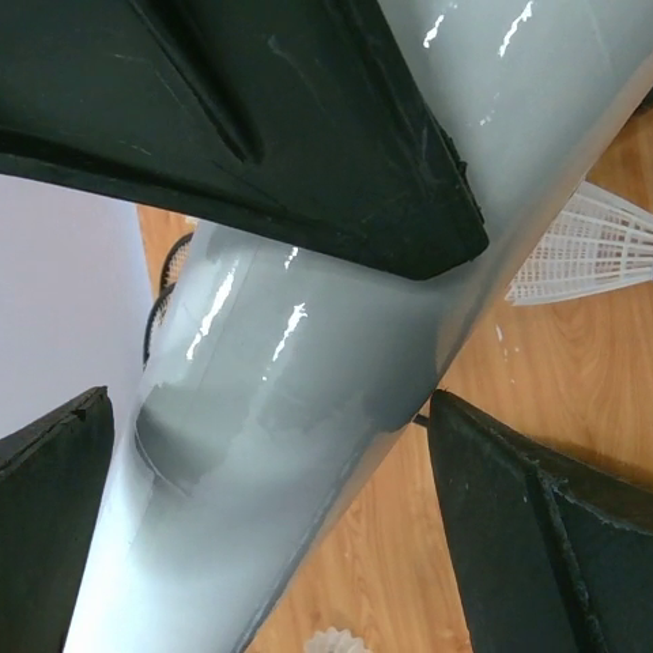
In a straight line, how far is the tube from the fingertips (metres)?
0.047 m

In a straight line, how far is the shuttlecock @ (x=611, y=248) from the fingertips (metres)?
0.166 m

